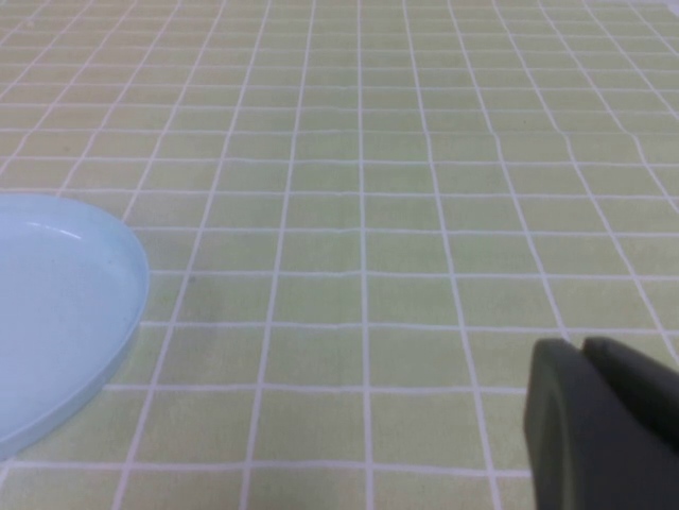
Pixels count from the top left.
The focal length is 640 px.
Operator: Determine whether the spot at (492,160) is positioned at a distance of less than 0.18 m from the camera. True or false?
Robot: False
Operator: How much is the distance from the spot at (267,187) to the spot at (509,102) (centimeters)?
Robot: It comes to 21.1 cm.
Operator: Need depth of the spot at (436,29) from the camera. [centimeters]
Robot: Somewhere near 60.4 cm.
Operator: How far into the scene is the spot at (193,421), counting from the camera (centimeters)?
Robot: Its depth is about 27.8 cm.
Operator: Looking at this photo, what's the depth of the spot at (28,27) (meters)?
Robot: The depth is 0.608 m.
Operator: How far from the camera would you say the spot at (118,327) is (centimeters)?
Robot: The camera is 31.1 cm from the spot at (118,327).
